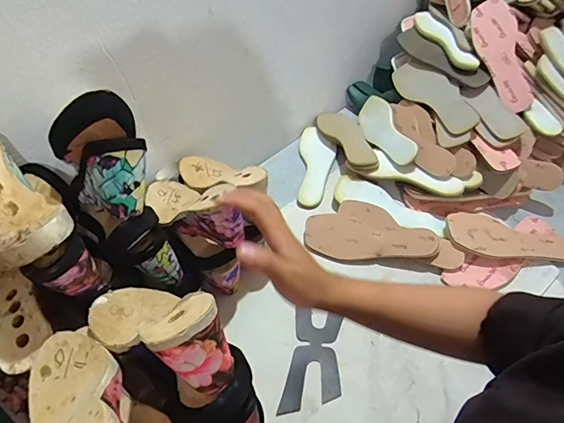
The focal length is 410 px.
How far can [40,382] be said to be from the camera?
1.362 ft

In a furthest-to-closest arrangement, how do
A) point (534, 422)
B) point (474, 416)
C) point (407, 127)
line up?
point (407, 127) > point (474, 416) > point (534, 422)

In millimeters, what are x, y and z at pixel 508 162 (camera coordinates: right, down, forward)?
(412, -88, 721)

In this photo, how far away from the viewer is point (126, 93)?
2.101ft

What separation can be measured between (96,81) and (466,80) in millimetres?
659

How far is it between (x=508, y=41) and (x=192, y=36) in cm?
59.6

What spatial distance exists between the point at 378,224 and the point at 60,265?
0.514 meters

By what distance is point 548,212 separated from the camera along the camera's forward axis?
75.6cm

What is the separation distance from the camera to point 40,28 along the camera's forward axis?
523mm

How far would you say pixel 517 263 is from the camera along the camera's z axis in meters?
0.672

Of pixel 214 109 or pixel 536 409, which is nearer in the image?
pixel 536 409

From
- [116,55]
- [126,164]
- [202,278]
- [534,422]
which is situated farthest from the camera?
[202,278]

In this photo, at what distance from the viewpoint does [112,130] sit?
44.1 centimetres

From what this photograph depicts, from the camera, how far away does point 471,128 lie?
0.758m

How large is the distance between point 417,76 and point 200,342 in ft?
2.450

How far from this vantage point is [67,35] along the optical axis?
546 millimetres

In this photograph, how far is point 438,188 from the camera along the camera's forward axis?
0.744m

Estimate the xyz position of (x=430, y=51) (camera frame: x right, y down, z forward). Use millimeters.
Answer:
(311, -332, 851)

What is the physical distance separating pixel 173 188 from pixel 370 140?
0.433 m

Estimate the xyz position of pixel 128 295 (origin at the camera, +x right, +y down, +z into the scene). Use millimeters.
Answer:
(-178, 99, 479)

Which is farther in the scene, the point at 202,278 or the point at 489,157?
the point at 489,157

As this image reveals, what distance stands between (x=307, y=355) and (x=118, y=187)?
14.96 inches

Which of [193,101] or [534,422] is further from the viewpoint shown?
[193,101]
